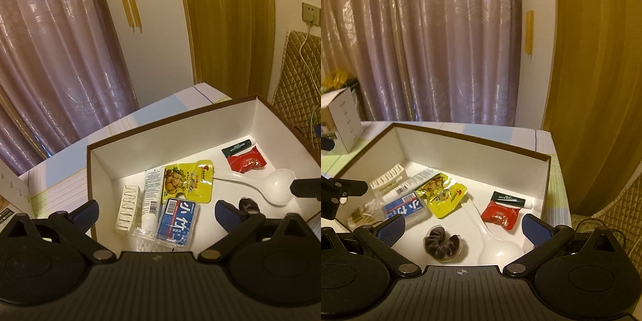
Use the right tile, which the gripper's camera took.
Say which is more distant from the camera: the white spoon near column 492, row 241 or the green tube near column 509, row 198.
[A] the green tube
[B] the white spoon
[A] the green tube
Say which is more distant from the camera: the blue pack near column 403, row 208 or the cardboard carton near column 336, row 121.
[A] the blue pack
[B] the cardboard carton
[B] the cardboard carton
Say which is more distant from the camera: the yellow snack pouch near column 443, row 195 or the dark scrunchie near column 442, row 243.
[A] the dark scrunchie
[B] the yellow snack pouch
[B] the yellow snack pouch
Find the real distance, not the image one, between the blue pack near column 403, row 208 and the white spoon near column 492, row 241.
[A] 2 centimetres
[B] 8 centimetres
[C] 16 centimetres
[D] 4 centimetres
[C] 16 centimetres
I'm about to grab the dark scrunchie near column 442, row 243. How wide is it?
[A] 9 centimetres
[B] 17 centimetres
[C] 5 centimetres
[C] 5 centimetres
